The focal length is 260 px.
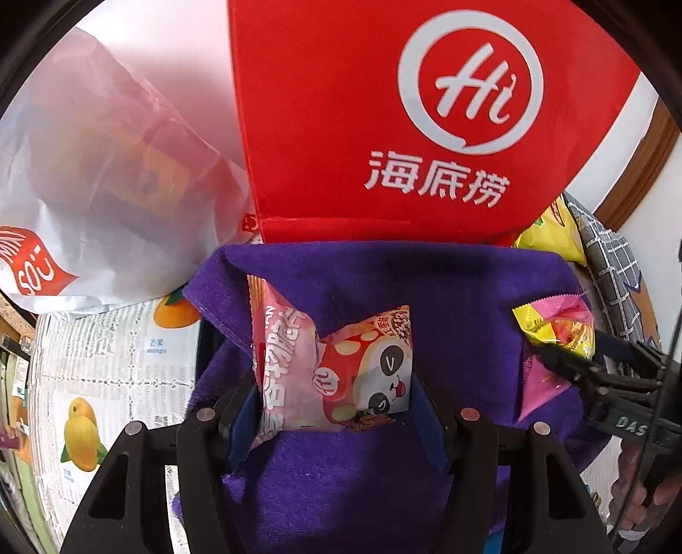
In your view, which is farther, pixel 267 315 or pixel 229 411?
pixel 267 315

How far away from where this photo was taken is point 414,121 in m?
0.104

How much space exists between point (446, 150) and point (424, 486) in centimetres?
20.4

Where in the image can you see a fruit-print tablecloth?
[107,375]

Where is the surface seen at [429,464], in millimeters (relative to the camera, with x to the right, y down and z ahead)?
(61, 110, 139)

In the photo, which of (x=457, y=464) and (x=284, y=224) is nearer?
(x=457, y=464)

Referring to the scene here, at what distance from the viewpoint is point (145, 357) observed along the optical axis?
15.4 cm

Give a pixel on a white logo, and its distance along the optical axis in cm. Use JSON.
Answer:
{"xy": [410, 76], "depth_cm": 8.2}

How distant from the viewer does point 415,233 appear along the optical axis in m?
0.180

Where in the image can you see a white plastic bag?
[98, 171]

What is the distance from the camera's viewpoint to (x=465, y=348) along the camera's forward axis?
0.591ft

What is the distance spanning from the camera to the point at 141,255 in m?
0.125

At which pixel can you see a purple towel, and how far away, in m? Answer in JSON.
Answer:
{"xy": [460, 307], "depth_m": 0.195}

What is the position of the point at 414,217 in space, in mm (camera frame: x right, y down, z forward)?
(53, -53, 167)

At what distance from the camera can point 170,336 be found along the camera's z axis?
165 millimetres

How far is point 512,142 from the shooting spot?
0.106 m

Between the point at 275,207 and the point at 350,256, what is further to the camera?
the point at 350,256

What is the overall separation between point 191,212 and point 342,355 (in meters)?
0.133

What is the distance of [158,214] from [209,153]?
0.065 m

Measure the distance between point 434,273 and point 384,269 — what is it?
0.143 feet

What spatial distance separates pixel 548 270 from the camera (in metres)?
0.202
